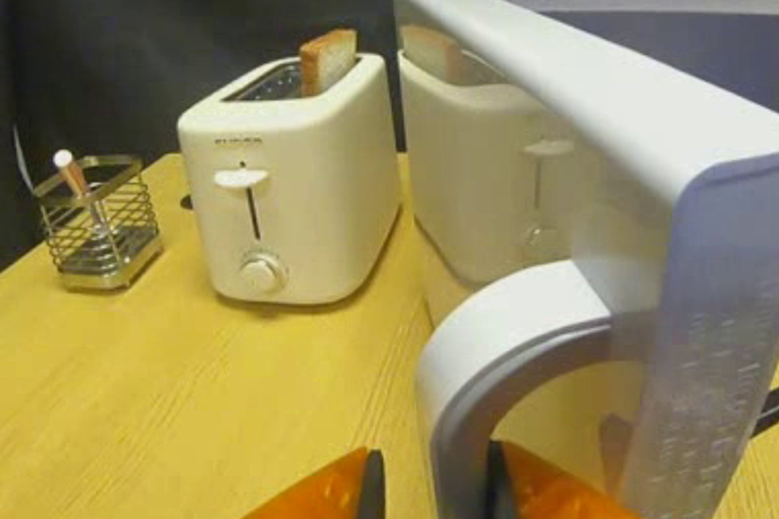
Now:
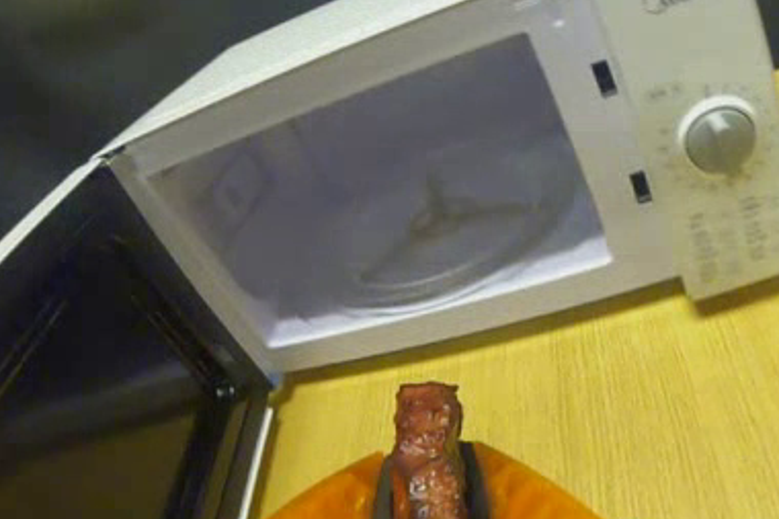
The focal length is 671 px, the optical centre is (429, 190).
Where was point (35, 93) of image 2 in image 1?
out of view
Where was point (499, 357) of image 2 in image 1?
hidden
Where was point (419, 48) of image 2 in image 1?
out of view
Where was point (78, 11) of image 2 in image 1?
out of view
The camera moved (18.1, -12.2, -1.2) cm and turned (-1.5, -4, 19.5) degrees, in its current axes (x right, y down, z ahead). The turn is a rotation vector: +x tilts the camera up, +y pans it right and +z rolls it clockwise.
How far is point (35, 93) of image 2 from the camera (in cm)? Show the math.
Match in image 1: out of view, so can't triangulate
Depth ≈ 80.9 cm
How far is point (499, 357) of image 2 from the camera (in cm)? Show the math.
Match in image 1: hidden, so can't triangulate
Depth ≈ 41.9 cm
